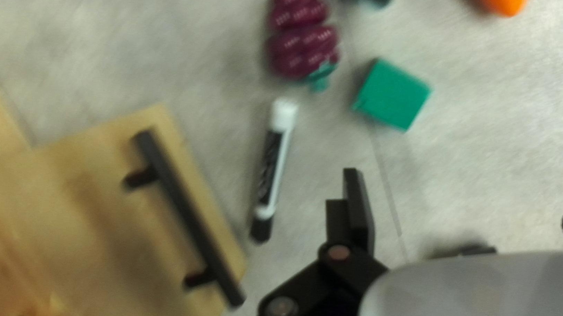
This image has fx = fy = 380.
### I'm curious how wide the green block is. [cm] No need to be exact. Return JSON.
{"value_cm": 4}

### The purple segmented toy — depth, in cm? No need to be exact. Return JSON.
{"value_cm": 22}

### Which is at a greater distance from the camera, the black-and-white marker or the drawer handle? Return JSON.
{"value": "black-and-white marker"}

